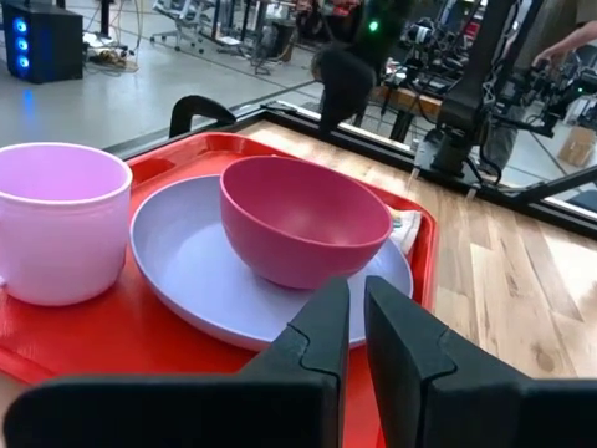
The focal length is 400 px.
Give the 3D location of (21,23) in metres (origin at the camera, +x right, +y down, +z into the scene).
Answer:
(-1.873, -1.364, 2.850)

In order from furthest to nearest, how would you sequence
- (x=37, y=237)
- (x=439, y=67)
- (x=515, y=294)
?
(x=439, y=67) > (x=515, y=294) > (x=37, y=237)

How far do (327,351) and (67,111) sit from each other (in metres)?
3.18

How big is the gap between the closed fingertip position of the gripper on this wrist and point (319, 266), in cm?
19.5

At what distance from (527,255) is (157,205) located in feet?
1.64

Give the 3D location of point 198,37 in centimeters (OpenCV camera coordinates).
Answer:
(-124.6, -232.9, 514.0)

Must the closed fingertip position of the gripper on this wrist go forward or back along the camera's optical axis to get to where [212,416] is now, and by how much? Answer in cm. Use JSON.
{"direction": "back", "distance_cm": 7.3}

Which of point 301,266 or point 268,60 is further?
point 268,60

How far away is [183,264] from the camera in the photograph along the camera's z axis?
36.3 centimetres

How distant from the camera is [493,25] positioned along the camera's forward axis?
0.61 meters

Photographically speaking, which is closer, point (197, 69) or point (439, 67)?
point (439, 67)

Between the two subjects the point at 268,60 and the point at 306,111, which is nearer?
the point at 306,111

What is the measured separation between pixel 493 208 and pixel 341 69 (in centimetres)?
43.5

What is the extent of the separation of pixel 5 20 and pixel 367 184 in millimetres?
3369

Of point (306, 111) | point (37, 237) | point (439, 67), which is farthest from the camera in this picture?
point (439, 67)

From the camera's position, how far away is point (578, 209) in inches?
28.57

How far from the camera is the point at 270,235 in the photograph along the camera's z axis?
0.29m

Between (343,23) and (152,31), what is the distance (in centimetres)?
518.8

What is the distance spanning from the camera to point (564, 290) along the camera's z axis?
49.9 cm

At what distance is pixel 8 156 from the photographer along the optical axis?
28.1 cm

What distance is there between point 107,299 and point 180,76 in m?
4.19

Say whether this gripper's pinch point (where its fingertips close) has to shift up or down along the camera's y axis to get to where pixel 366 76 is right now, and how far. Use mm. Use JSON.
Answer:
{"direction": "up", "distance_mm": 167}

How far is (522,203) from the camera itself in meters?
0.70

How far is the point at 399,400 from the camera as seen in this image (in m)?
0.08

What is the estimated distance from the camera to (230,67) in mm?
4775

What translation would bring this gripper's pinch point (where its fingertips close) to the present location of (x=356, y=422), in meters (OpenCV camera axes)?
(0.022, 0.113, 0.159)

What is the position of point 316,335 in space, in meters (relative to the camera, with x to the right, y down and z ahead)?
(0.003, 0.020, 0.072)
